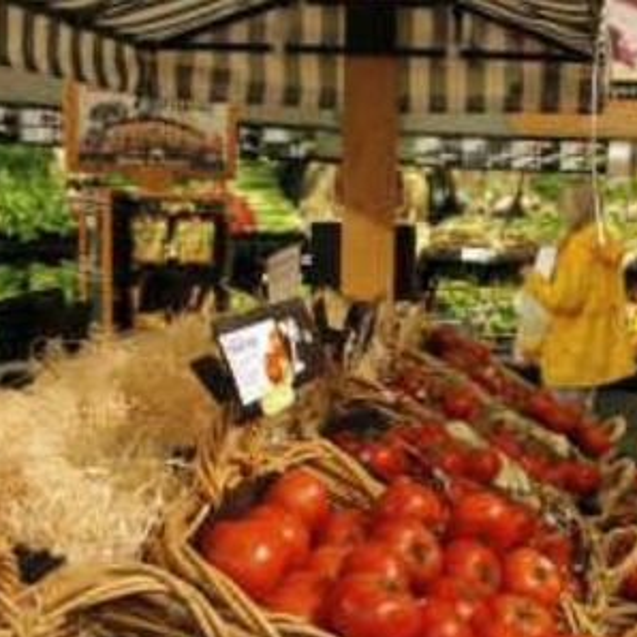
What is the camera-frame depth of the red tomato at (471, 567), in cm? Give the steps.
Edge pixels: (440, 573), (501, 573)
Physical size across the view ≈ 9.8 cm
Size in the image = 501 - 440 = 61 px
Focal length ≈ 1270 px
Distance = focal length × physical size / size in the image = 1270 × 9.8 / 61 = 204.0 cm
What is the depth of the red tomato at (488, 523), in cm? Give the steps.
Edge pixels: (454, 506), (532, 532)
Physical size across the view ≈ 14.3 cm
Size in the image = √((532 - 454)² + (532 - 506)²) = 82 px
Distance = focal length × physical size / size in the image = 1270 × 14.3 / 82 = 221.5 cm
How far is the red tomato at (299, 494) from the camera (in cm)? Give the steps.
Edge pixels: (275, 479), (327, 512)
Physical size across the view ≈ 9.9 cm
Size in the image = √((327 - 275)² + (512 - 479)²) = 62 px
Distance = focal length × physical size / size in the image = 1270 × 9.9 / 62 = 202.8 cm
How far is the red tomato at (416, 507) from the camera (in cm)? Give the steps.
Edge pixels: (376, 498), (449, 515)
Physical size across the view ≈ 12.7 cm
Size in the image = √((449 - 376)² + (515 - 498)²) = 75 px
Distance = focal length × physical size / size in the image = 1270 × 12.7 / 75 = 215.1 cm
